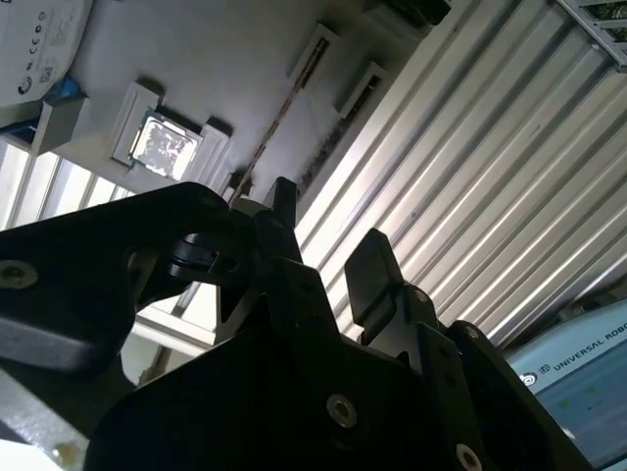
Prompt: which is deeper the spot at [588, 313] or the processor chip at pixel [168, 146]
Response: That's the spot at [588, 313].

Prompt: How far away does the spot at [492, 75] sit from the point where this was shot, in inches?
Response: It's roughly 10.0 in from the lens.

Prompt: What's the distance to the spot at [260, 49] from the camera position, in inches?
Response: Depth: 9.1 in.

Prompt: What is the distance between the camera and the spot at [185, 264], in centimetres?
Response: About 10.0 cm from the camera.

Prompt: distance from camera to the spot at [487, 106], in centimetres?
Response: Around 26.3 cm.

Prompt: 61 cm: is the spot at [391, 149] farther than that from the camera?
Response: no

